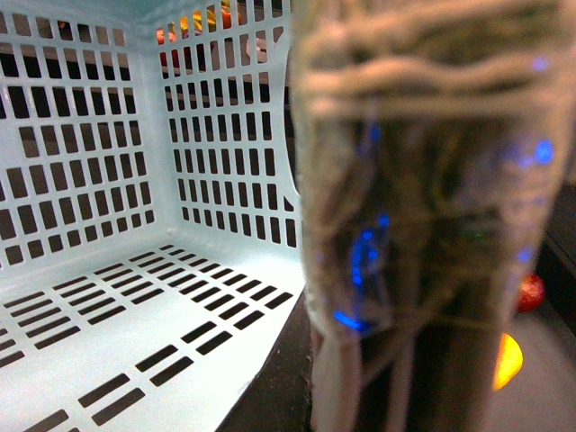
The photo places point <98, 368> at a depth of 0.220 m.
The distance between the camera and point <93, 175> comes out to 0.313 m.
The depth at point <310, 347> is 0.077 m.
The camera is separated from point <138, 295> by 0.288 m.
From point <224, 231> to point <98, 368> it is 0.159 m.
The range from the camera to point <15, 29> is 0.254 m.
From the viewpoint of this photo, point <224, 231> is 0.345 m away.
